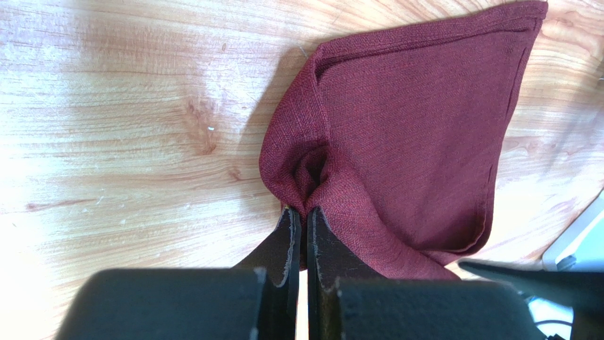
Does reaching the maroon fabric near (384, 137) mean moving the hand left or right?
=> right
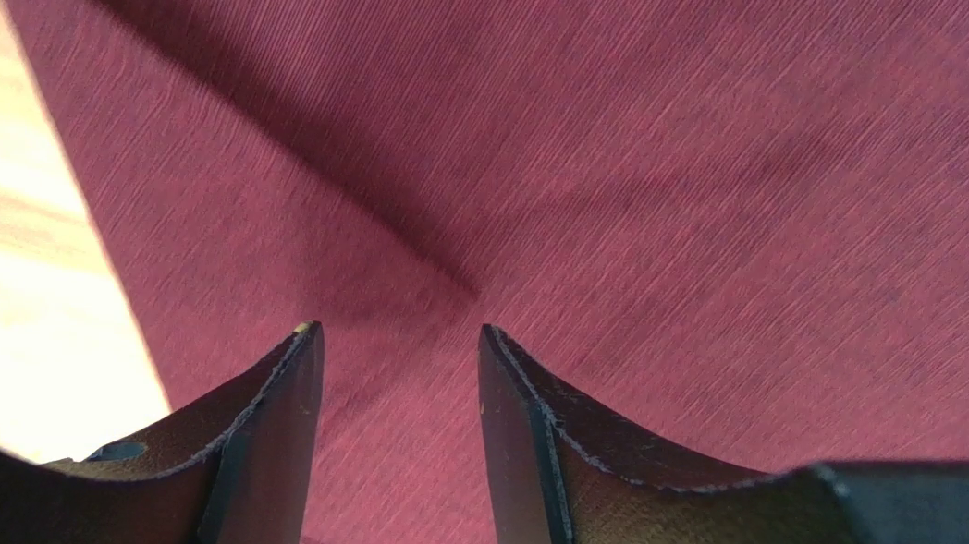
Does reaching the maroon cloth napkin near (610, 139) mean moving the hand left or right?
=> right
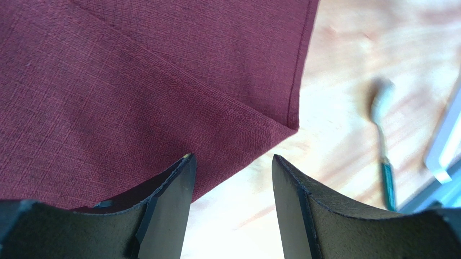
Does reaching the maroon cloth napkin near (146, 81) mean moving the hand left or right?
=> left
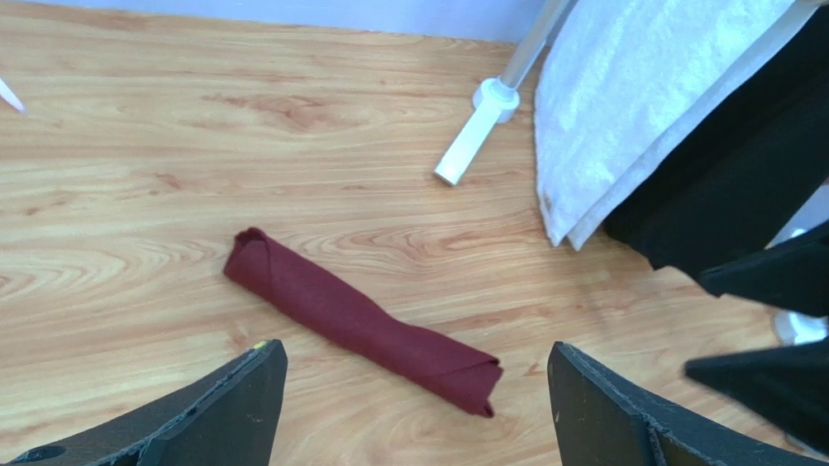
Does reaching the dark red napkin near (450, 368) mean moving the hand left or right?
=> right
